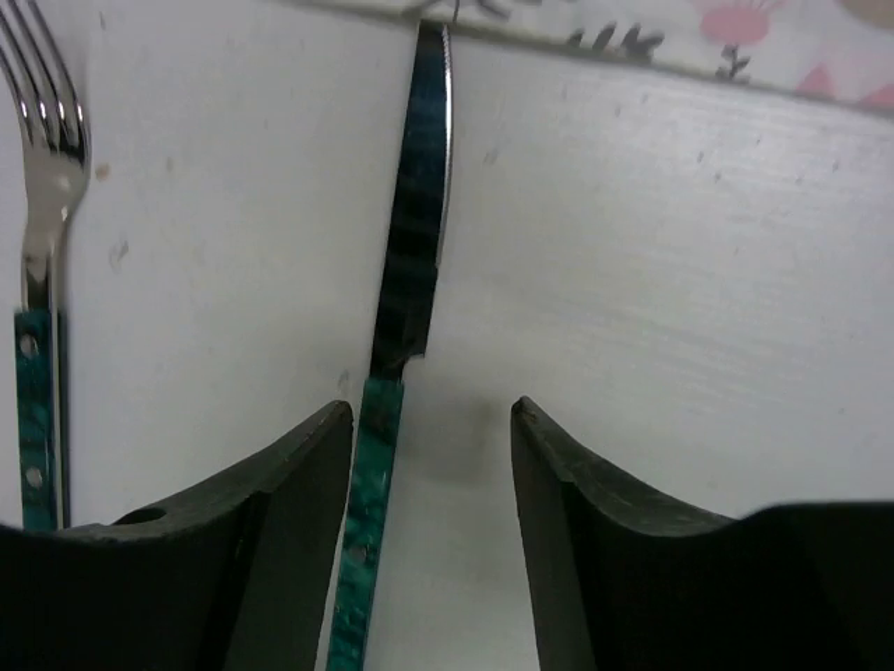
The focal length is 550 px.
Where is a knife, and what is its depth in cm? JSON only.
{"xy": [423, 168], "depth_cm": 16.4}
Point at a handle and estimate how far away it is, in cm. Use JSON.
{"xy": [38, 390], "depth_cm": 18.7}
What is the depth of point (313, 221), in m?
0.17
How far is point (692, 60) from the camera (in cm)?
15.1
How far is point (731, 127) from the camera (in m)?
0.15
